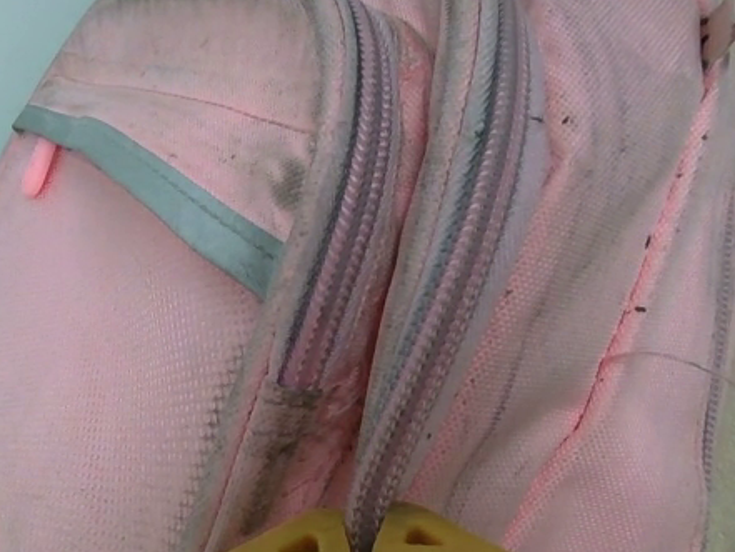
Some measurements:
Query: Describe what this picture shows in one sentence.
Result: A close-up of a dirty, worn pink fabric bag with long curved zippers and a grey-green trim strip, with yellow gripper fingers at the bottom edge.
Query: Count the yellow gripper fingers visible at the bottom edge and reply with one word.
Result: Two
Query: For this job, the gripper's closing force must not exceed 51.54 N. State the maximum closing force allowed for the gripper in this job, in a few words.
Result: 51.54 N
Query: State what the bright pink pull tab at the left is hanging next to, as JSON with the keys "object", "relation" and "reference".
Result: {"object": "bright pink pull tab", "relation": "next to", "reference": "grey-green trim strip"}
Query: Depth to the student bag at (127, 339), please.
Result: 5.3 in
